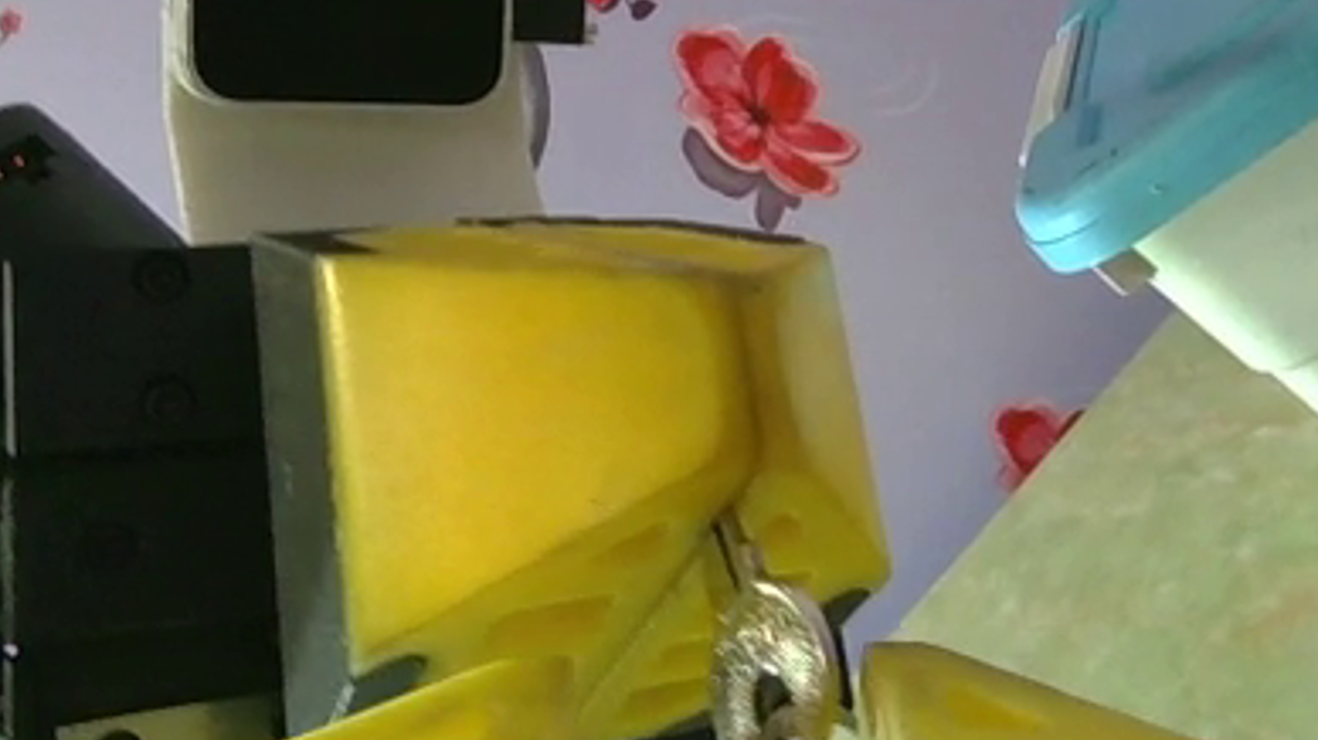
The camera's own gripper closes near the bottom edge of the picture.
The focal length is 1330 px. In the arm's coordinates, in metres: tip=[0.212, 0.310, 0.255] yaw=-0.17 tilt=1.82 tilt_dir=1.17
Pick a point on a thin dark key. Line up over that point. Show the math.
Thin dark key: pixel (772, 646)
Going straight down, the gripper lands at: (724, 720)
Error right in the picture ≈ 0.006 m
Error up in the picture ≈ 0.002 m
Picture right, in the arm's axes = (cos(yaw), sin(yaw)) = (cos(-0.17), sin(-0.17)) = (0.986, -0.169)
Picture up, in the arm's axes = (-sin(yaw), cos(yaw)) = (0.169, 0.986)
Move = error right * picture right + error up * picture up = 0.006 * (0.986, -0.169) + 0.002 * (0.169, 0.986) = (0.006, 0.001) m
Goal = tip + move = (0.212, 0.310) + (0.006, 0.001) = (0.218, 0.311) m
Length of the move = sqrt(0.006^2 + 0.001^2) = 0.006 m
Lined up before moving (within 0.02 m)? 0.006 < 0.02, so yes
